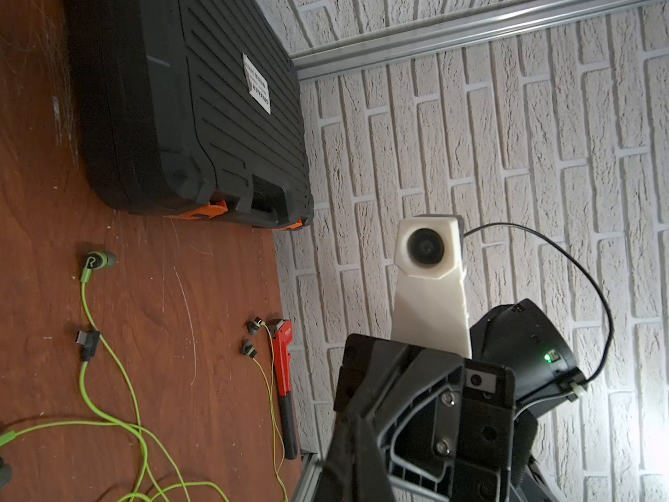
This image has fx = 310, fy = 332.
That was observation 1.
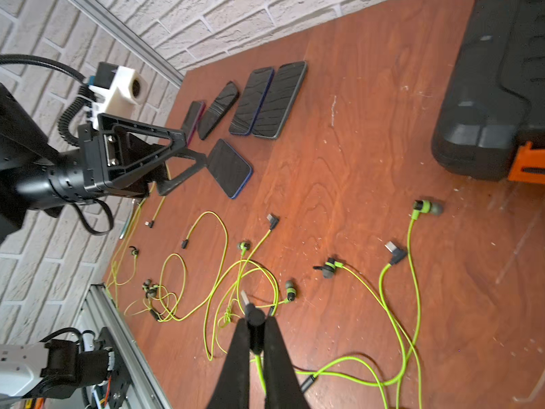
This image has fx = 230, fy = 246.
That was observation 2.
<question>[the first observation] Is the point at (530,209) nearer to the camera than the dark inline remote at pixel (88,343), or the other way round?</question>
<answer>the dark inline remote at pixel (88,343)</answer>
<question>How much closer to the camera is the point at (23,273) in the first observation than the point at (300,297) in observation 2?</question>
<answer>10.3 cm</answer>
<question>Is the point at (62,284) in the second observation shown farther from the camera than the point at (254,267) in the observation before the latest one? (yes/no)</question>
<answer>yes</answer>
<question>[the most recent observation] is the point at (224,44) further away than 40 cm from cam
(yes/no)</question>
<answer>yes</answer>
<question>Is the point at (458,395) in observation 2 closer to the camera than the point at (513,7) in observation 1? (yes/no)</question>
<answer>yes</answer>
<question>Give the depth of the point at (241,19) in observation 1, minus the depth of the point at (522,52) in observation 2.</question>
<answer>17.6 cm</answer>
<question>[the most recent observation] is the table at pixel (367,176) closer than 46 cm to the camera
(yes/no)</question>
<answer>yes</answer>
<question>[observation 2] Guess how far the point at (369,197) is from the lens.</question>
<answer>29.0 cm</answer>
